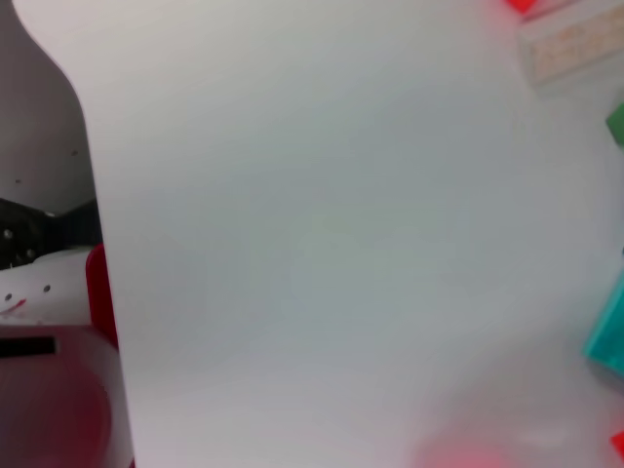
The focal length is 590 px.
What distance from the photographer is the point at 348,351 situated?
19.8 centimetres

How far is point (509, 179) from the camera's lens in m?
0.194

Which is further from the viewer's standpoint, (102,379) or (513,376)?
(102,379)

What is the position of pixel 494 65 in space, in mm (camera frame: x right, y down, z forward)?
(59, -58, 199)

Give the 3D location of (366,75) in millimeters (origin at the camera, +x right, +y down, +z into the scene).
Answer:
(17, -57, 207)

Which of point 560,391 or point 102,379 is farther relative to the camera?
point 102,379

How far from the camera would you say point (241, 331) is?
0.205 metres

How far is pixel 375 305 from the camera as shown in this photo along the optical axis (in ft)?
0.649

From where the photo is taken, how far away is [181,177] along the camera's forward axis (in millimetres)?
216

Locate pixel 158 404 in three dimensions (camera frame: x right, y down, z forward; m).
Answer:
(-0.056, 0.058, 0.208)

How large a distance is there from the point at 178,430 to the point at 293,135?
11.0cm

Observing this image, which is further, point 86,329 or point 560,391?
point 86,329

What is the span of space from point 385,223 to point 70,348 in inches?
19.96

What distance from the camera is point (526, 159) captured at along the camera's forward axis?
0.194 meters

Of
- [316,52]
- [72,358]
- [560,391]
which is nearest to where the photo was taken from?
[560,391]

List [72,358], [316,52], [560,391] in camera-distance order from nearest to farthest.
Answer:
1. [560,391]
2. [316,52]
3. [72,358]

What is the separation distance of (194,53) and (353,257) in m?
0.097

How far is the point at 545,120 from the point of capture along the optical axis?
195 millimetres

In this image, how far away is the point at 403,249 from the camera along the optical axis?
0.650 feet

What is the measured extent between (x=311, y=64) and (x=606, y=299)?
0.125 m

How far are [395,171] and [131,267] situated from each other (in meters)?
0.101

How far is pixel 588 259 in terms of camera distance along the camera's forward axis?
18.7 cm

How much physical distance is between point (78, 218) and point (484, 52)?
0.953m
